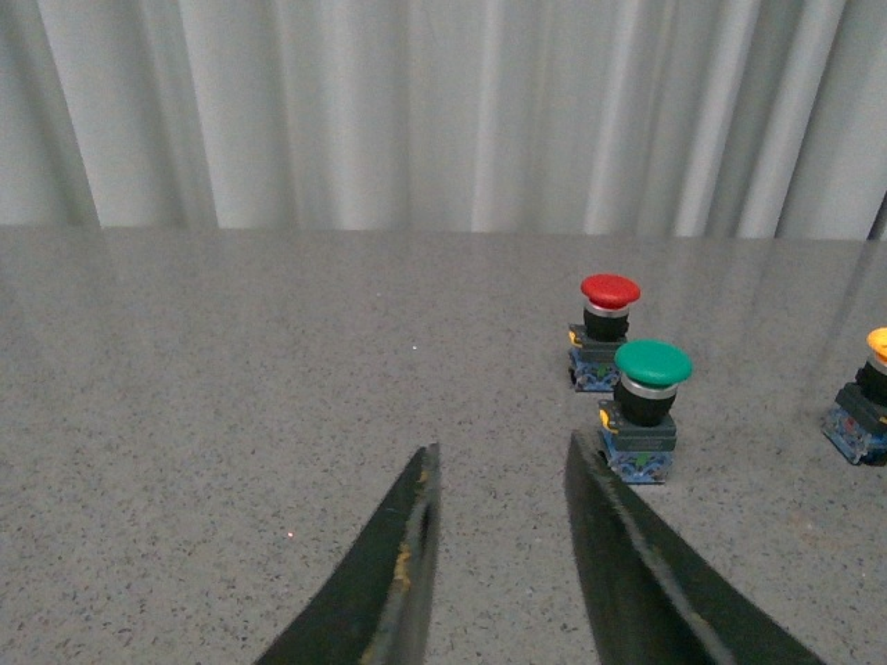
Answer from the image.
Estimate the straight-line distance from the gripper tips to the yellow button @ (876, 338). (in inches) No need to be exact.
About 12 in.
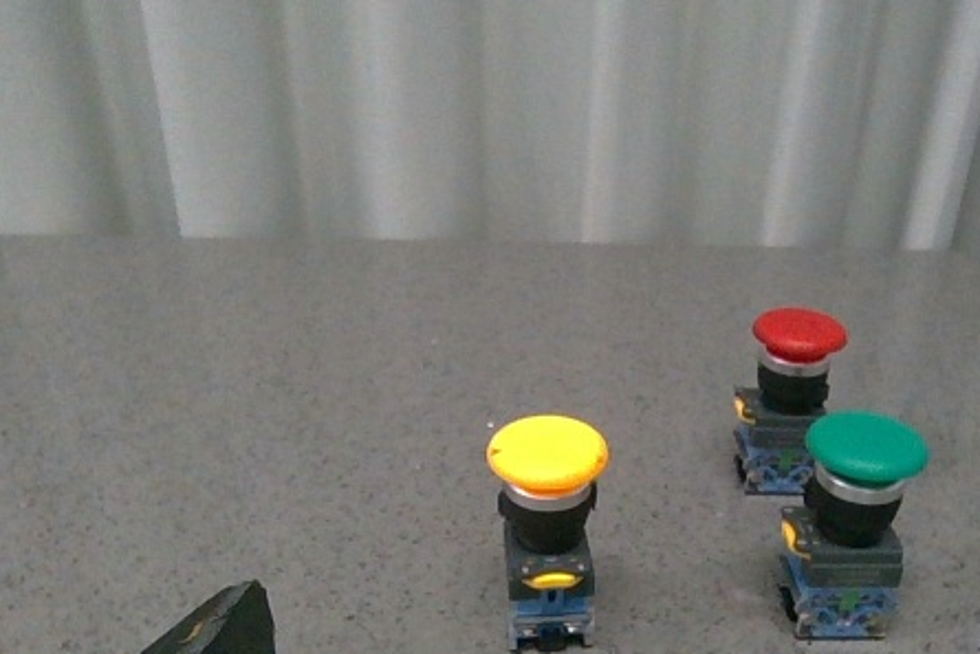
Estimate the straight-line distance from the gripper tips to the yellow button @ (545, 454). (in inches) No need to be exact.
About 7 in.
